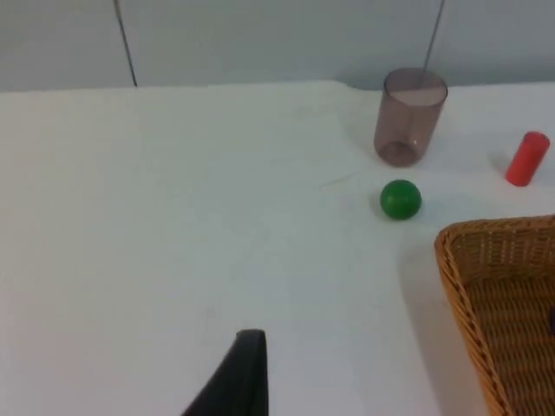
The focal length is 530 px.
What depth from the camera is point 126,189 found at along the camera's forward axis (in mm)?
631

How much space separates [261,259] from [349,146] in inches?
8.42

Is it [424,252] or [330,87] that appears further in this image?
[330,87]

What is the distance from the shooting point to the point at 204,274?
0.552 meters

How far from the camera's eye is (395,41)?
2.443ft

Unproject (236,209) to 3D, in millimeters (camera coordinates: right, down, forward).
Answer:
(-52, -10, 614)

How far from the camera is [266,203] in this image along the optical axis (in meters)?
0.621

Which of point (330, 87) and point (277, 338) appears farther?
point (330, 87)

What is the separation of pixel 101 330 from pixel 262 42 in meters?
0.440

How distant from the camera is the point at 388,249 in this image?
1.903ft

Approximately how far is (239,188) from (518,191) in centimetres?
33.3

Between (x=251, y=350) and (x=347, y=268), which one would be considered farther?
(x=347, y=268)

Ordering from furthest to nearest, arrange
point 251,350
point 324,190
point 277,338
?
point 324,190 > point 277,338 > point 251,350

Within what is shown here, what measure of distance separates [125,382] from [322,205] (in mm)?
285

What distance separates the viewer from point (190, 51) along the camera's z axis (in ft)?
2.432

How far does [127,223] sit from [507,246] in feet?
1.321

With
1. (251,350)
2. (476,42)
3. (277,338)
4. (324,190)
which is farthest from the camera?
(476,42)

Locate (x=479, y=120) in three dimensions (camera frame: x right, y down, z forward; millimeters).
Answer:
(269, -132, 728)

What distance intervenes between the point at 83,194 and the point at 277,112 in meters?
0.277

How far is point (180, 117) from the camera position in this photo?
0.721 meters

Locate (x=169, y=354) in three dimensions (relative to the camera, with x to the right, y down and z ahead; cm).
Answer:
(-10.2, 12.6, 49.2)

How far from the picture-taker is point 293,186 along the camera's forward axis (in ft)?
2.100

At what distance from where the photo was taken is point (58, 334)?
50.3 centimetres
